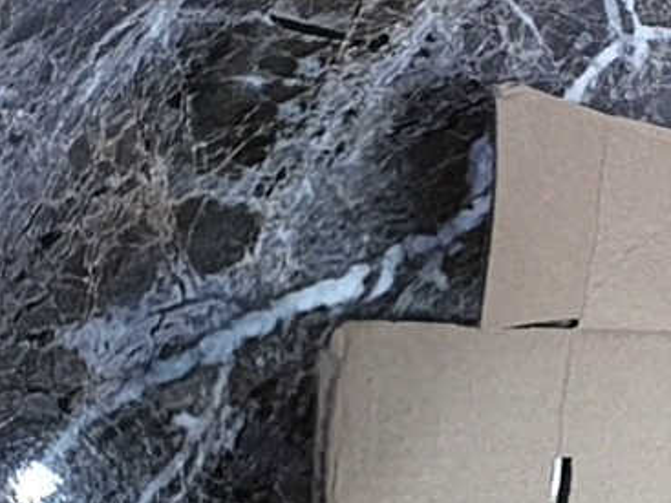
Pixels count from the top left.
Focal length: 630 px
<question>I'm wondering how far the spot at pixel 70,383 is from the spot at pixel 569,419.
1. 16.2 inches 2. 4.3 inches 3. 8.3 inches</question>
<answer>2</answer>
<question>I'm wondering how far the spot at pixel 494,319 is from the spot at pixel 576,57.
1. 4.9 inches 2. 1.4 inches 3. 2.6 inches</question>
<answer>3</answer>
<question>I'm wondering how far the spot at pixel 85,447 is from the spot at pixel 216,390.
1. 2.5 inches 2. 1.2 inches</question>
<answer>2</answer>
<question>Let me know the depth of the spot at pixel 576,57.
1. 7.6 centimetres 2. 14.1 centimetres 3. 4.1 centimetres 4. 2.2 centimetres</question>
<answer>2</answer>
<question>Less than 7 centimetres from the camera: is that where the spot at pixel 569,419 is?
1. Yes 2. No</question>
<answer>2</answer>
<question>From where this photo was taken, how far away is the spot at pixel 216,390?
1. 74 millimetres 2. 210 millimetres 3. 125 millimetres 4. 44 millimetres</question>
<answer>3</answer>
